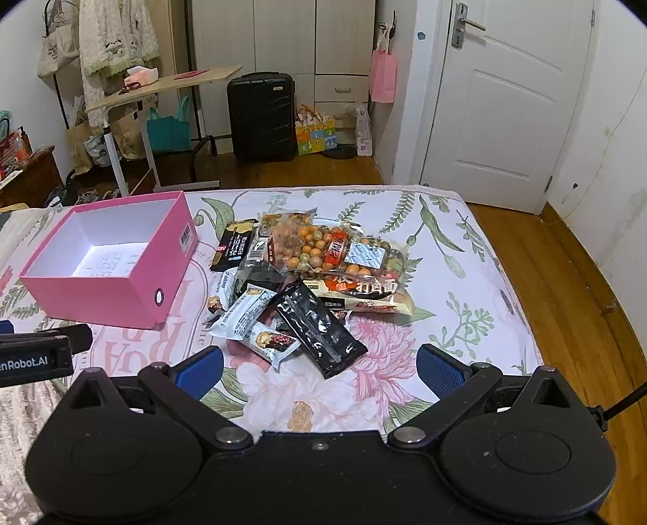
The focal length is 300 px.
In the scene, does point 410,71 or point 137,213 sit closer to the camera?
point 137,213

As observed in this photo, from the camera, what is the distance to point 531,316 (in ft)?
3.243

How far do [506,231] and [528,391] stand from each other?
5.318ft

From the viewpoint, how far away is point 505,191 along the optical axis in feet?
4.613

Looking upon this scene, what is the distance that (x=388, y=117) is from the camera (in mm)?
1375

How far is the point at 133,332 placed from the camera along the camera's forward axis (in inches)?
15.27

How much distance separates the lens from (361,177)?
160.5 cm

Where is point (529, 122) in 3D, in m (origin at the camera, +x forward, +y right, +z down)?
(1.089, 1.057, -0.792)

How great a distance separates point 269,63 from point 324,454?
191.5cm

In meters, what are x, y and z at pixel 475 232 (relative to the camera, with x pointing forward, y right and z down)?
(0.574, 0.332, -0.102)

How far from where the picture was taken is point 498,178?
1.351 meters

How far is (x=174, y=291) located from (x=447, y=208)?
22.50 inches

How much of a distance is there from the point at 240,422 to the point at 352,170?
1602 mm

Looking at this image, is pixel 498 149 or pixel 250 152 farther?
pixel 250 152

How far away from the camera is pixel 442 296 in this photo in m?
0.431

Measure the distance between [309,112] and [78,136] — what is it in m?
1.501

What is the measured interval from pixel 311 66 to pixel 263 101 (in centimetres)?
40.9

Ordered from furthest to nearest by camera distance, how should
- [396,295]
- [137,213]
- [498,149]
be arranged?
1. [498,149]
2. [137,213]
3. [396,295]

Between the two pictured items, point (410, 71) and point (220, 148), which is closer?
point (410, 71)

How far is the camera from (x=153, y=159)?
4.255 feet

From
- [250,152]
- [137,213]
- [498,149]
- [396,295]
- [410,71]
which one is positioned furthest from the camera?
[250,152]

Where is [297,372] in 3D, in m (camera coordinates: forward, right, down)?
(0.353, -0.026, 0.112)

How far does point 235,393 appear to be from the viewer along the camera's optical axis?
336 millimetres
